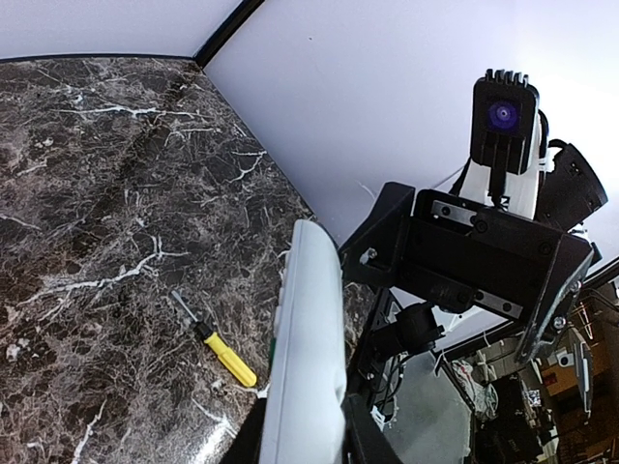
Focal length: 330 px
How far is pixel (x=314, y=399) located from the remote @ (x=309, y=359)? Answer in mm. 12 millimeters.
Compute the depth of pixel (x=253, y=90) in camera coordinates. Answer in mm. 753 millimeters.
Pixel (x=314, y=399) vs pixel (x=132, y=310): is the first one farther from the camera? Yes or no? No.
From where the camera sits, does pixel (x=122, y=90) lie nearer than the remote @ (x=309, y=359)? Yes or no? No.
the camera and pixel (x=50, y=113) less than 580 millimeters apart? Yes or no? Yes.
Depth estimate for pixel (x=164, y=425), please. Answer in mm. 275 millimeters.
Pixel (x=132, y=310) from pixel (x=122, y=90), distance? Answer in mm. 374 millimeters.
